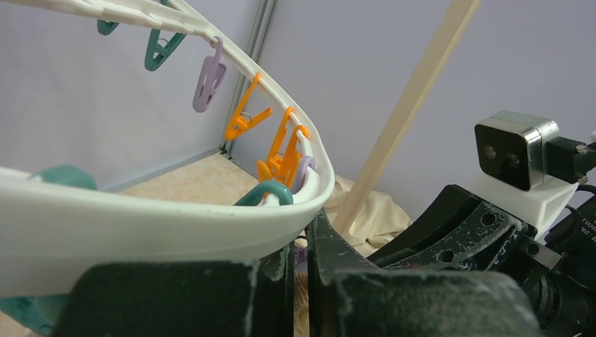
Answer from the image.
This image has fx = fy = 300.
Question: Guess how far the point at (391,249) is from the lens. Report lengths in centimeters. Leave out the unit.
Answer: 19.3

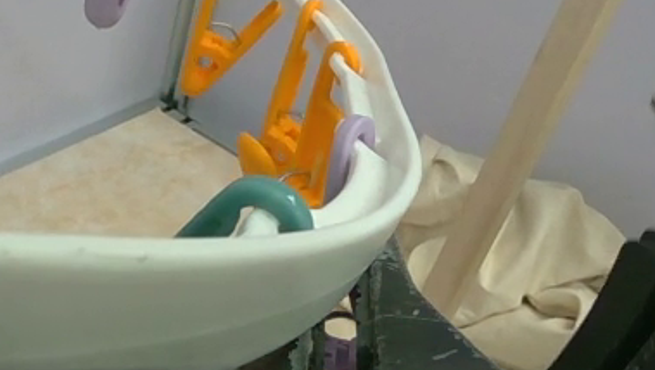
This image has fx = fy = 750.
Question: Guess how far the point at (192,338) is from the lens. Report lengths in centimeters. Leave out the unit.
Answer: 8.1

